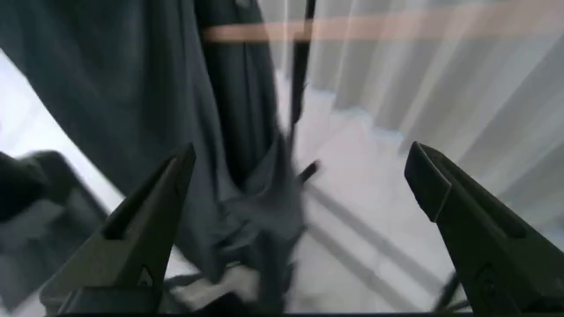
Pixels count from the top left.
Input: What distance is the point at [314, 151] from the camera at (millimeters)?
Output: about 1407 millimeters
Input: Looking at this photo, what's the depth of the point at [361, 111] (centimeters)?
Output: about 151.6 centimeters
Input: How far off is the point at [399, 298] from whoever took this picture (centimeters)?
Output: about 102.3 centimeters
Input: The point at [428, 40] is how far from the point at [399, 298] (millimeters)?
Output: about 957 millimeters
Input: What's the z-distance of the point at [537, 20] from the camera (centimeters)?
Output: about 79.6 centimeters
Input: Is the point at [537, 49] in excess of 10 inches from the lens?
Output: yes
